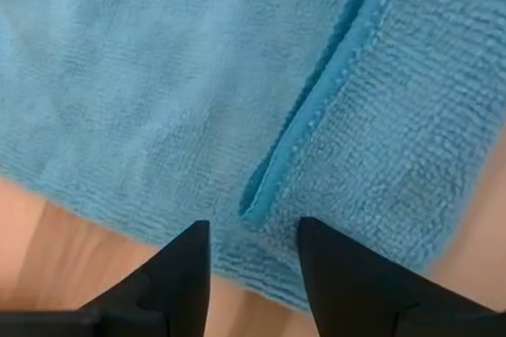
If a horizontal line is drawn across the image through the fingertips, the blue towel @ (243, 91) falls above it.
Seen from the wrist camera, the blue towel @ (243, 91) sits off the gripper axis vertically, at 3.5cm up.
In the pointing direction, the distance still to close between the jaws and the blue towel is 3.9cm.
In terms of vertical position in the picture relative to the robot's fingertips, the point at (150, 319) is further down.
